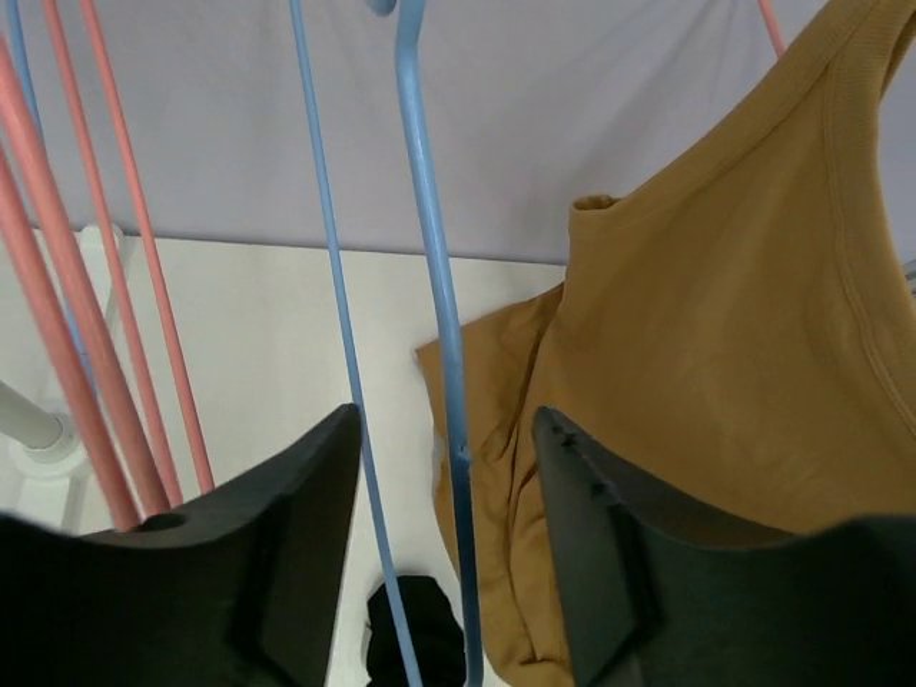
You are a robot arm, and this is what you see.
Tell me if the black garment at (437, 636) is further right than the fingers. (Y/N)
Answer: N
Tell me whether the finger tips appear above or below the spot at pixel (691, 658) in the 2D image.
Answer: above
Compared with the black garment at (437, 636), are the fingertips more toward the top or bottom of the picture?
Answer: top
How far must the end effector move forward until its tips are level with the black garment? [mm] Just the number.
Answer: 24
